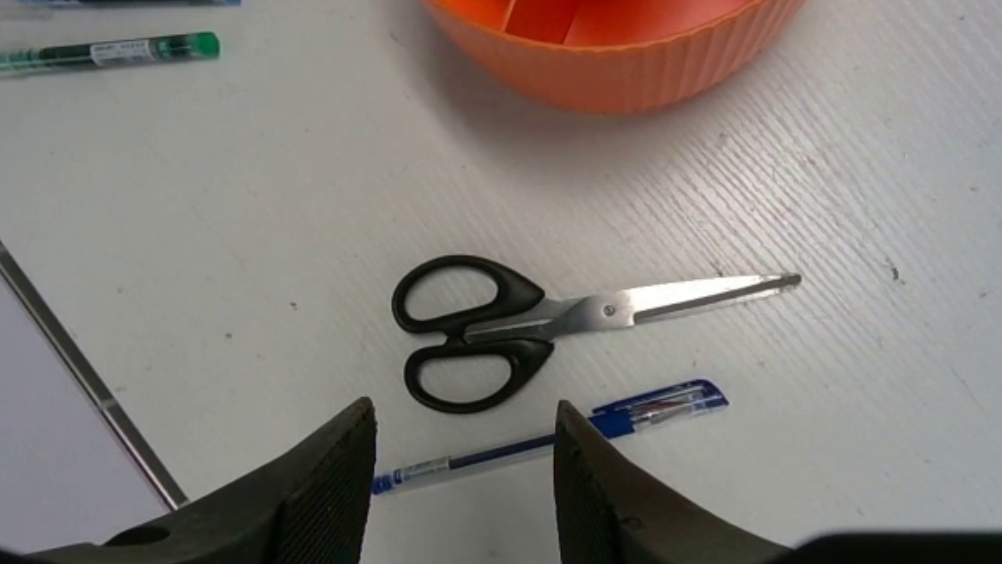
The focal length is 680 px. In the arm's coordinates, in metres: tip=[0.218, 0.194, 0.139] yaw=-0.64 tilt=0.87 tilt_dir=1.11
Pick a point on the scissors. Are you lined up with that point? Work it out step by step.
Scissors: pixel (516, 326)
Spot straight below the gripper: (541, 373)
Gap right in the image: about -0.010 m
Gap up in the image: about 0.019 m
Image right, in the arm's axes = (cos(yaw), sin(yaw)) = (cos(-0.64), sin(-0.64)) = (0.802, -0.597)
Image up, in the arm's axes = (-sin(yaw), cos(yaw)) = (0.597, 0.802)
Move = gap right * image right + gap up * image up = -0.010 * (0.802, -0.597) + 0.019 * (0.597, 0.802) = (0.003, 0.021) m
New position = tip + move = (0.218, 0.194) + (0.003, 0.021) = (0.221, 0.215) m
Length of the move = sqrt(0.003^2 + 0.021^2) = 0.021 m
Lined up (within 0.02 m)? 0.021 >= 0.02, so no
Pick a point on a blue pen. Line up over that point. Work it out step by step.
Blue pen: pixel (692, 399)
Spot straight below the gripper: (541, 373)
Gap right in the image: about 0.058 m
Gap up in the image: about -0.009 m
Image right, in the arm's axes = (cos(yaw), sin(yaw)) = (cos(-0.64), sin(-0.64)) = (0.802, -0.597)
Image up, in the arm's axes = (-sin(yaw), cos(yaw)) = (0.597, 0.802)
Move = gap right * image right + gap up * image up = 0.058 * (0.802, -0.597) + (-0.009) * (0.597, 0.802) = (0.041, -0.042) m
New position = tip + move = (0.218, 0.194) + (0.041, -0.042) = (0.259, 0.152) m
Length of the move = sqrt(0.041^2 + (-0.042)^2) = 0.059 m
Lined up before moving (within 0.02 m)? 0.059 >= 0.02, so no
